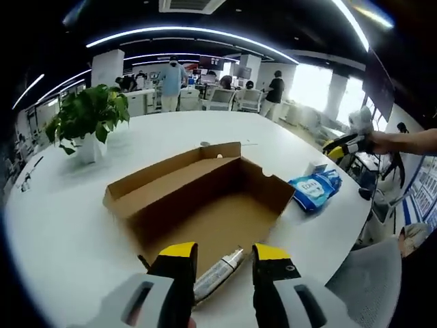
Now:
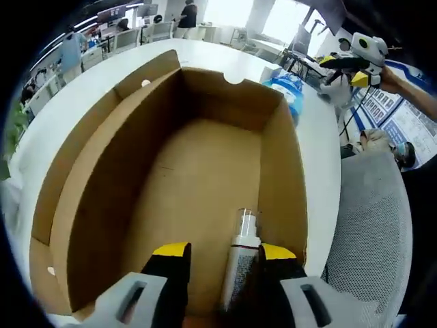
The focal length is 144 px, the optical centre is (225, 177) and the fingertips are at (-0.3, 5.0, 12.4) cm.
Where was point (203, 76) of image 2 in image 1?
[251, 167]
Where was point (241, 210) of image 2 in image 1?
[238, 248]
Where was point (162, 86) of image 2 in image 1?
[226, 166]
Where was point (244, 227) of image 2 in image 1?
[233, 255]
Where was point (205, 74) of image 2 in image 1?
[252, 165]
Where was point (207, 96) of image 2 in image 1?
[250, 179]
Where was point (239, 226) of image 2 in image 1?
[231, 253]
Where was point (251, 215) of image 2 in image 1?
[241, 252]
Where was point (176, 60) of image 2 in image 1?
[239, 151]
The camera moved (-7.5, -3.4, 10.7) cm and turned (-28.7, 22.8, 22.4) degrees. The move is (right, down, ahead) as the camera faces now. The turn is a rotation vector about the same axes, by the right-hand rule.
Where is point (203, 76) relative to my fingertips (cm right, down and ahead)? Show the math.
Match in image 1: (251, 167)
Lens distortion: too large to triangulate
Estimated depth ≈ 16.0 cm
Right of the camera ≈ -2.9 cm
Down from the camera ≈ -13.8 cm
From the fingertips = (right, down, depth) - fingertips = (-2.9, -13.8, 16.0) - (-0.3, 5.0, 12.4) = (-2.6, -18.8, 3.6) cm
Would the fingertips close on that exact spot? no
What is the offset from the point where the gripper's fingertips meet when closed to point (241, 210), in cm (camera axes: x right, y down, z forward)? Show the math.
Match in image 1: (238, 248)
Lens distortion: too large to triangulate
Estimated depth ≈ 15.4 cm
Right of the camera = (x - centre x) * depth / focal length = (241 - 225) * 15.4 / 144 = 1.7 cm
Down from the camera = (y - centre y) * depth / focal length = (210 - 177) * 15.4 / 144 = 3.5 cm
From the fingertips = (right, down, depth) - fingertips = (1.7, 3.5, 15.4) - (-0.3, 5.0, 12.4) = (2.0, -1.5, 3.0) cm
Would the fingertips close on that exact spot? no
